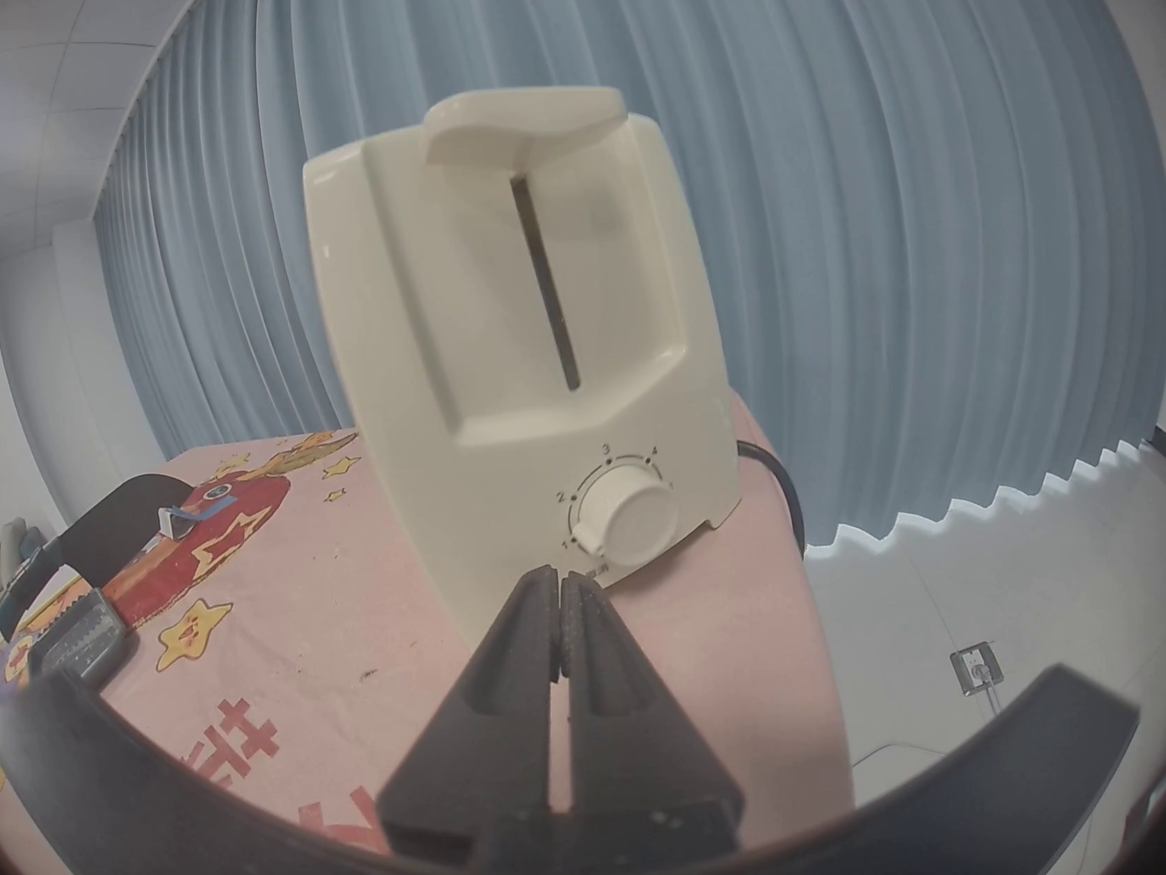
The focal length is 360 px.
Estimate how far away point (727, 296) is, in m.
0.708
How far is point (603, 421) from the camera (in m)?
0.108
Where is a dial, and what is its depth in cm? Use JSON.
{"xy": [624, 518], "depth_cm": 10.1}
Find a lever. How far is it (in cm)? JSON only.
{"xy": [526, 122], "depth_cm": 7.6}
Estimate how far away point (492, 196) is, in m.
0.091
